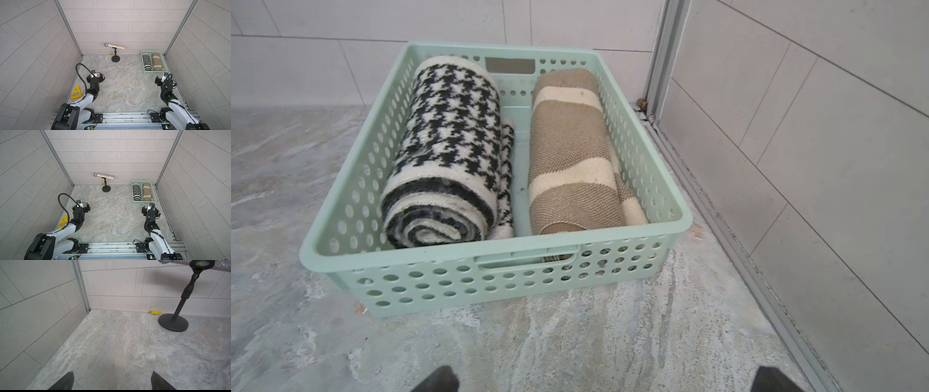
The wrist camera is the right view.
- the shallow mint-green perforated plastic basket at column 511, row 277 distance from fingertips: 6.3 inches.
- pre-approach fingertip alignment for the black-and-white houndstooth rolled scarf at column 445, row 143: Left 5.7 inches, up 0.3 inches.
